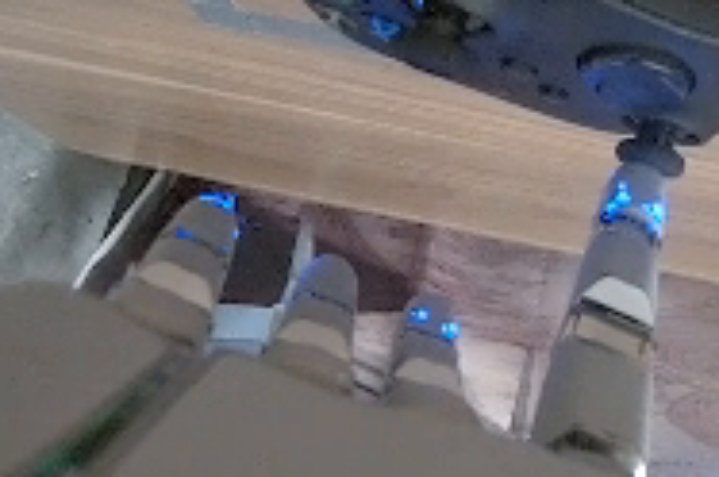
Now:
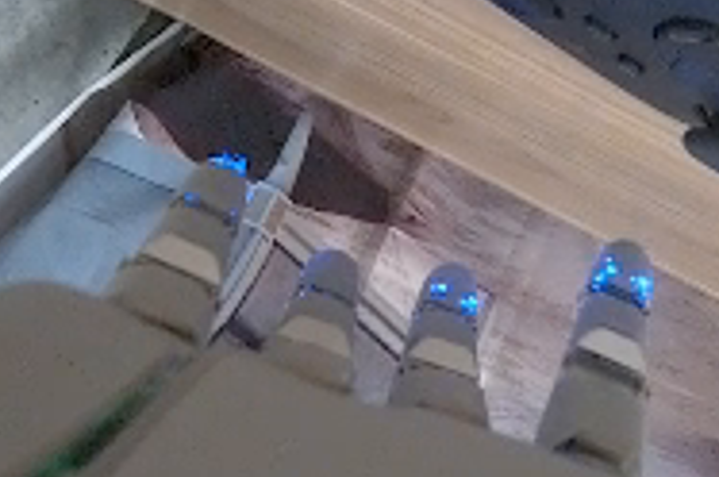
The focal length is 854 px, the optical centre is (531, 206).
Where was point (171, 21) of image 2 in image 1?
[151, 172]
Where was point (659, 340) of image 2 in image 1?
[700, 343]
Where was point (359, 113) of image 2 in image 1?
[356, 209]
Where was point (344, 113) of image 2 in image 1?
[341, 213]
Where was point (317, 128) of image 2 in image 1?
[319, 235]
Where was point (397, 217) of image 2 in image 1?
[418, 298]
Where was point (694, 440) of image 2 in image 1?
out of view
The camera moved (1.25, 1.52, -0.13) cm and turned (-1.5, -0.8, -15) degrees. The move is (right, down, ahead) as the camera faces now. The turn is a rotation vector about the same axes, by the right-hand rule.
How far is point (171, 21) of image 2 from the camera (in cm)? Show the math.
Match in image 1: (151, 172)
Lens distortion: small, but non-square pixels can throw off triangulation
Depth ≈ 58.9 cm
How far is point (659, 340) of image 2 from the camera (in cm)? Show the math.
Match in image 1: (700, 343)
Lens distortion: small, but non-square pixels can throw off triangulation
Depth ≈ 52.3 cm
